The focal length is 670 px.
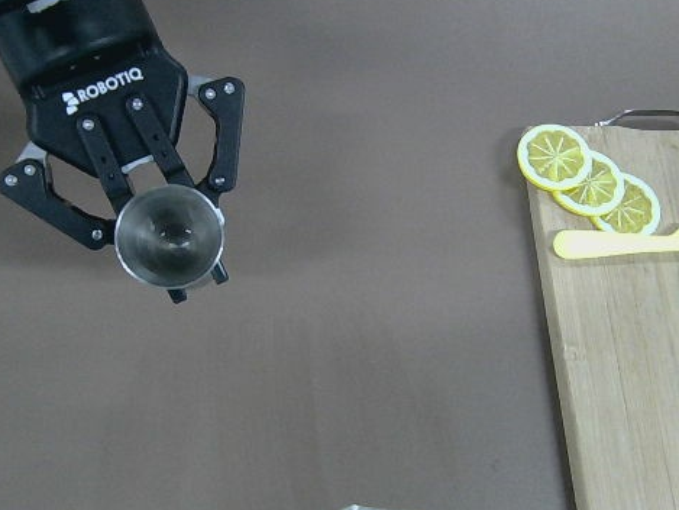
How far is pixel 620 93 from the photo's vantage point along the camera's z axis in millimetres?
591

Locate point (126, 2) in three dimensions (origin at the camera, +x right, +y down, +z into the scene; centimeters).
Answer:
(-9.6, -11.4, 30.3)

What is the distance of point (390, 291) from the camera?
1.684 feet

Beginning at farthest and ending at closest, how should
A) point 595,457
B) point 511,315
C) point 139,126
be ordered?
point 511,315 > point 595,457 > point 139,126

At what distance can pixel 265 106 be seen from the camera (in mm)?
554

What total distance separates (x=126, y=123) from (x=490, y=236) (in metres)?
0.311

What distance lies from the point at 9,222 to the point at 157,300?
0.127m

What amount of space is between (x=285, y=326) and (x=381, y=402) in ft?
0.293

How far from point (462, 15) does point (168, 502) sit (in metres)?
0.468

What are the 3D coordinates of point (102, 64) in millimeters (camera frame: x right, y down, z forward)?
(-112, -90, 316)

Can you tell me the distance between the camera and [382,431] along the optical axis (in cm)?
48.0

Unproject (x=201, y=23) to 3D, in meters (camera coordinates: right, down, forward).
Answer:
(-0.117, -0.197, 0.573)

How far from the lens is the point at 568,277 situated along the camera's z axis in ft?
1.683

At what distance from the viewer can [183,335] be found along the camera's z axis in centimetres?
48.7

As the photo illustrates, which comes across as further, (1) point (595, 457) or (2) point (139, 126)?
(1) point (595, 457)

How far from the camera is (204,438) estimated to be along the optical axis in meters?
0.466

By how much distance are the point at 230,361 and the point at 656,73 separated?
0.449 metres

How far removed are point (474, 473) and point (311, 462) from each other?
0.381ft

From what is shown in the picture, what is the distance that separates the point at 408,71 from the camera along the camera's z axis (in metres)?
0.578

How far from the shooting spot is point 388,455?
474 mm

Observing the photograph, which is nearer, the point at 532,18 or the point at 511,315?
the point at 511,315

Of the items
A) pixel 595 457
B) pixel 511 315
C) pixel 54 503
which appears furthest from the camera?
pixel 511 315

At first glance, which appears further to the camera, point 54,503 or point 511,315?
point 511,315
